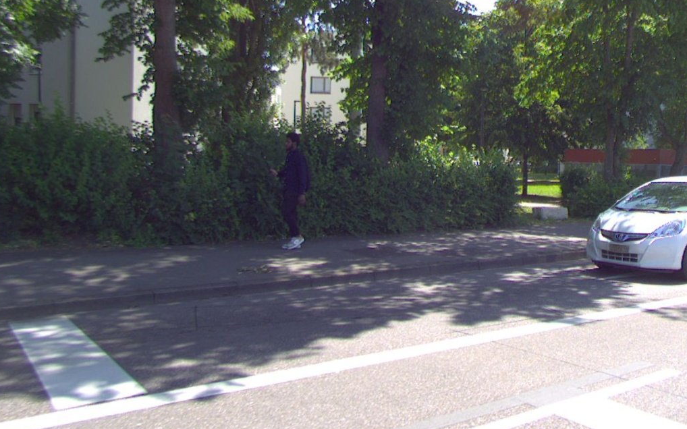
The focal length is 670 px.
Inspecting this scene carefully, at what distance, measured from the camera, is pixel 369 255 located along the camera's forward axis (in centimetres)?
1051

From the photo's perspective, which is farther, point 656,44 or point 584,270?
point 656,44

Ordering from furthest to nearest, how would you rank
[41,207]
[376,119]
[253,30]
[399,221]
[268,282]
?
1. [253,30]
2. [376,119]
3. [399,221]
4. [41,207]
5. [268,282]

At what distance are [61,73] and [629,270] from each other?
31.1 meters

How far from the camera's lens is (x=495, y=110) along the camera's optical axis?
34.5 meters

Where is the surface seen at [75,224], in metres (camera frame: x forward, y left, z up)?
(11.08, 4.13, -0.14)

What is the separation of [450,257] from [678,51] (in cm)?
1243

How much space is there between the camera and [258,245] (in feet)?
37.1

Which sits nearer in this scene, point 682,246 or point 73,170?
point 682,246

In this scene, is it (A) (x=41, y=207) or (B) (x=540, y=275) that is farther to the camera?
(A) (x=41, y=207)

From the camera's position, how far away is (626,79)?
60.0ft

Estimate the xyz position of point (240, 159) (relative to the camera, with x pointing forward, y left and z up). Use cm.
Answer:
(1227, 180, 96)

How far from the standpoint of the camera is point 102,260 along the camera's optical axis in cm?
959

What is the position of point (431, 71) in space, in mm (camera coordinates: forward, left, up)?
(15056, -2034, 3158)

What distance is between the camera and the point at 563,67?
756 inches

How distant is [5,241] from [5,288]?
2.97 meters

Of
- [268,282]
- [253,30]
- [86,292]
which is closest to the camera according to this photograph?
[86,292]

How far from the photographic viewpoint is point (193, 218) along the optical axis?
39.2ft

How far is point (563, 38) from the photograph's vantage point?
1928cm

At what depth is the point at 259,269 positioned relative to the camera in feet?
30.4

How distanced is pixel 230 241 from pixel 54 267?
3239 millimetres

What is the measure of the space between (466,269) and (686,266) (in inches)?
127

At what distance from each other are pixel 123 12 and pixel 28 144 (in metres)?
3.38
